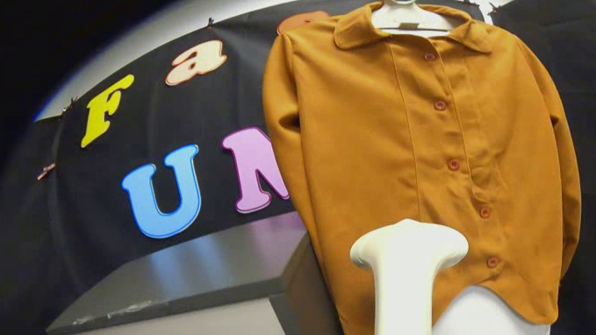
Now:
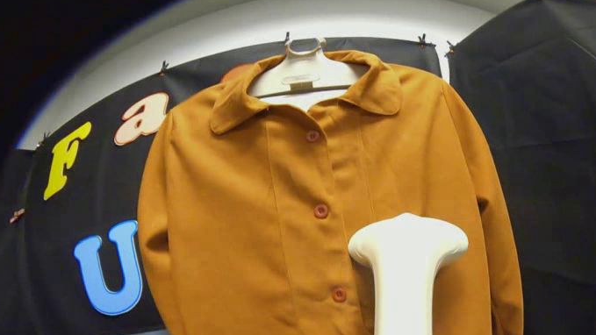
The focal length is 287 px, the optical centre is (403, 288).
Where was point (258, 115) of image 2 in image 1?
[383, 39]
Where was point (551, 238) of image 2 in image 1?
[594, 168]
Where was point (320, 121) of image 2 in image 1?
[436, 48]
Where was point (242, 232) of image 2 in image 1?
[375, 115]
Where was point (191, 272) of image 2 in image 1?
[323, 142]
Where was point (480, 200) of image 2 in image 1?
[552, 117]
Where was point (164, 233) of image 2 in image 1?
[295, 115]
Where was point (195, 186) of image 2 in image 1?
[325, 81]
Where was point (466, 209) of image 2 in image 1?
[543, 120]
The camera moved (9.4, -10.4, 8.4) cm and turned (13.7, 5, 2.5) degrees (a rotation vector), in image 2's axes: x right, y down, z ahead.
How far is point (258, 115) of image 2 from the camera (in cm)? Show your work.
Match in image 1: (383, 39)
Lens distortion: too large to triangulate
Depth ~ 23.5 cm
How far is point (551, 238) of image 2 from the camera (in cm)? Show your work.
Match in image 1: (594, 168)
Lens distortion: too large to triangulate
Depth ~ 64.0 cm
